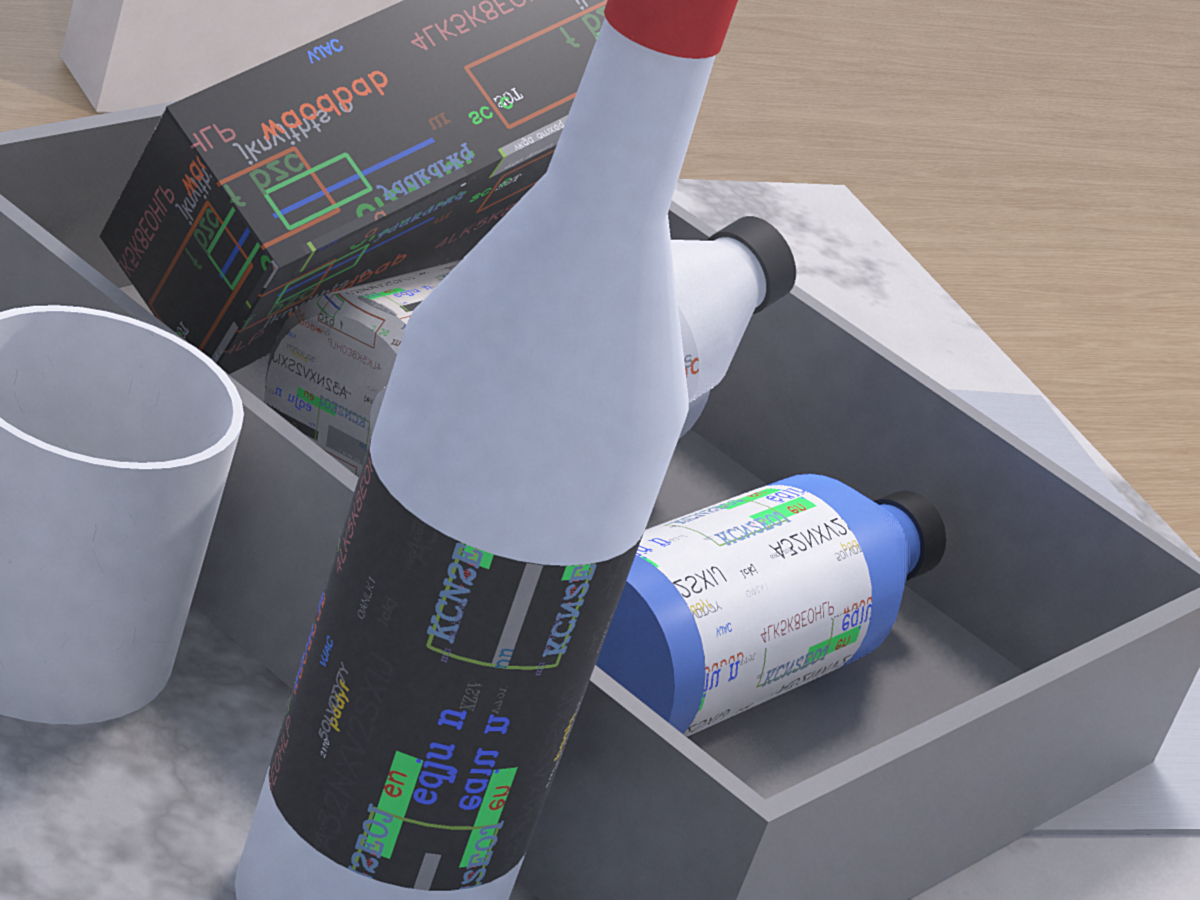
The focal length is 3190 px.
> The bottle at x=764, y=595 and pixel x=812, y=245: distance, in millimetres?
400 mm.
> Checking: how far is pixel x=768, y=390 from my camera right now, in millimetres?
1166 mm.
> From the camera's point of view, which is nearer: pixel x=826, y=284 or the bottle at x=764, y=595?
The bottle at x=764, y=595.
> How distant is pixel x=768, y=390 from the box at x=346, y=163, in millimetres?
217 mm.
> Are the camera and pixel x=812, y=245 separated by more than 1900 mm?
No.
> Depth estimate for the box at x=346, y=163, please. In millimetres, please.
1018 mm.
